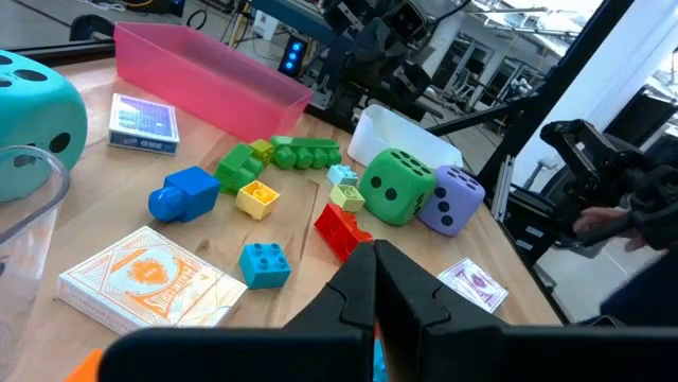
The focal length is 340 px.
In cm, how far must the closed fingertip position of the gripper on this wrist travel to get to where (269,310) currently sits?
18.3

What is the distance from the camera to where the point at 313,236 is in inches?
14.58

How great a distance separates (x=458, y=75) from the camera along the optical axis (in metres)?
4.831

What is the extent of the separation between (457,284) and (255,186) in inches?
9.67

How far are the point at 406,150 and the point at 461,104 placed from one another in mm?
4709

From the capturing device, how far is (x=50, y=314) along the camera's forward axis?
19.5 cm

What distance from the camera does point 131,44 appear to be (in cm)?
43.6

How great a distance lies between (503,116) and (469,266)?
42.8 cm

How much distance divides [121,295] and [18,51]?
14.49 inches

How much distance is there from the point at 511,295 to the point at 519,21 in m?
4.965

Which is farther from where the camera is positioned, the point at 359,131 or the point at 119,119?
the point at 359,131

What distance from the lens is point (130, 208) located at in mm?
287

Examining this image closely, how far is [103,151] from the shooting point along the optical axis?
331 mm

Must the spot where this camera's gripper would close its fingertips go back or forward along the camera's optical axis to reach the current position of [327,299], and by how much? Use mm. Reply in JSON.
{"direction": "back", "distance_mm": 42}

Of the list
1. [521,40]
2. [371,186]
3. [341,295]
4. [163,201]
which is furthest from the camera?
[521,40]

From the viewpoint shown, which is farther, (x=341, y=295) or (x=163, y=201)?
(x=163, y=201)

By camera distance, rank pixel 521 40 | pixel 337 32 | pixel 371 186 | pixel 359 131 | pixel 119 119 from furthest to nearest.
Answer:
pixel 521 40 > pixel 359 131 > pixel 337 32 > pixel 371 186 > pixel 119 119

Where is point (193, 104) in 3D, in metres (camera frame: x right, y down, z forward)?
(-0.203, -0.123, 0.467)

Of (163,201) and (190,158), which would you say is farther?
(190,158)

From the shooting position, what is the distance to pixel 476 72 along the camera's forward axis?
4736mm

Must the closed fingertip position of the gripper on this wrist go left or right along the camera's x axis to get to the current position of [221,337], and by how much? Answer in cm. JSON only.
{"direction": "left", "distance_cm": 2.2}

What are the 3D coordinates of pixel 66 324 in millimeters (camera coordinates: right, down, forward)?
(-158, 74, 194)

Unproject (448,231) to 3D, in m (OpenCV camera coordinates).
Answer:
(0.159, 0.056, 0.510)

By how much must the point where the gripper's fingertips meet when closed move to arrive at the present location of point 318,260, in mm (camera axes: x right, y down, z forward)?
(-33, 46, 231)

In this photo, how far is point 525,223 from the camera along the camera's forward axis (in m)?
0.806

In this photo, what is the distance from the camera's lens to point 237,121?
46.9 centimetres

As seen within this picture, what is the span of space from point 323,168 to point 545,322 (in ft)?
1.194
